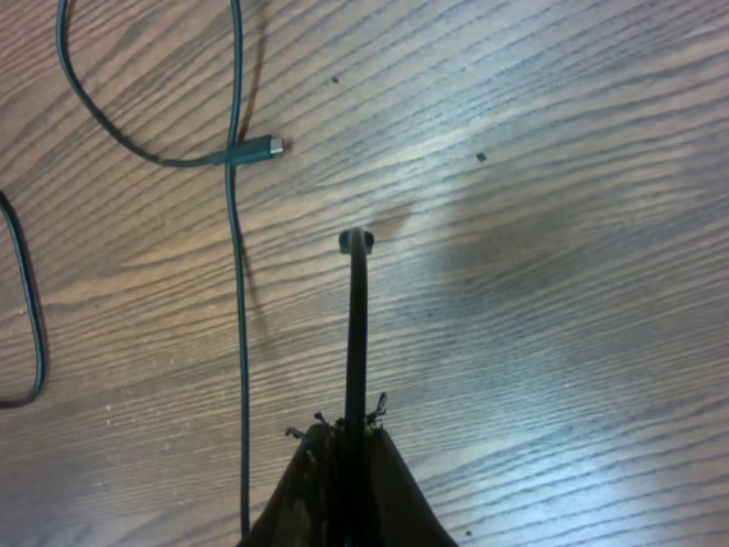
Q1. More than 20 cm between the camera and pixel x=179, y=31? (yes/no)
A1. yes

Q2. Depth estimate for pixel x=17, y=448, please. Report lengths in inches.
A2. Around 13.9 in.

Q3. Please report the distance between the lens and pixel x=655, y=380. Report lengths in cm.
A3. Depth: 24.2 cm.

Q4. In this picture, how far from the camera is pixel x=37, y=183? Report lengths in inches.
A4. Close to 11.9 in.

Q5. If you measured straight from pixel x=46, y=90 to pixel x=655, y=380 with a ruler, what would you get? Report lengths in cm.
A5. They're about 37.2 cm apart.

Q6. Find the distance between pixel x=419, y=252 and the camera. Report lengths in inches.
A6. Maybe 10.1 in.

